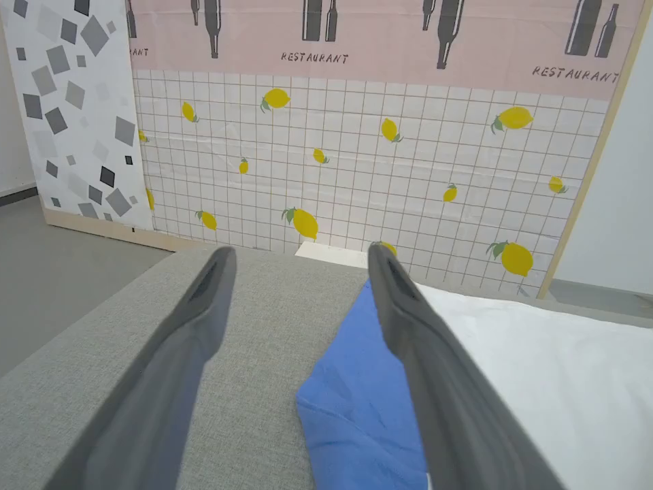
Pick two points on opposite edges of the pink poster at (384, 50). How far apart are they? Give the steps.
Actual size ≈ 125.1 cm
Edge pixels: (131, 50), (627, 50)
Apparent size = 627 - 131 = 496 px
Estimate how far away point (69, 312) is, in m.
0.96
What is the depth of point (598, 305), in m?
1.05
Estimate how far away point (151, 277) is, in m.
0.46
